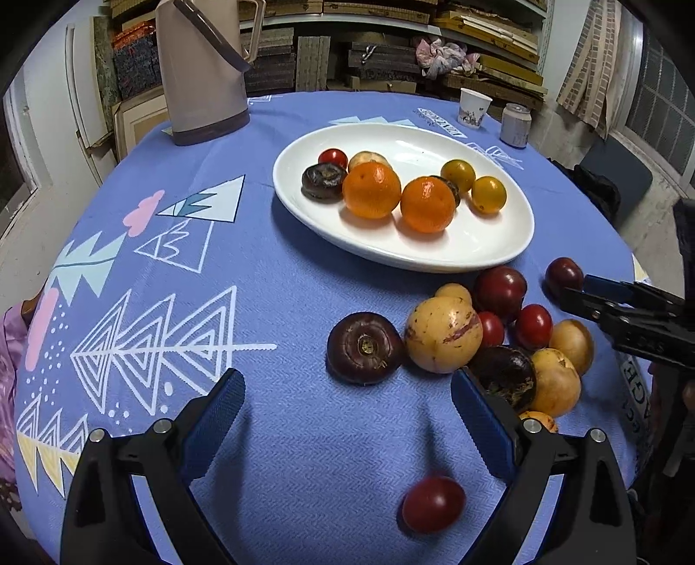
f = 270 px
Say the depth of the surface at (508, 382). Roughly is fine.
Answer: Approximately 12 centimetres.
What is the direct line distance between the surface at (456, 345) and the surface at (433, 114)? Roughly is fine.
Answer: Just about 58 centimetres.
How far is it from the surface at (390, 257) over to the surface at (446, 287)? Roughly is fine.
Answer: Roughly 4 centimetres in a straight line.
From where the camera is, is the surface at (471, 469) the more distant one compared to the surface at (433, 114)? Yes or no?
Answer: No.
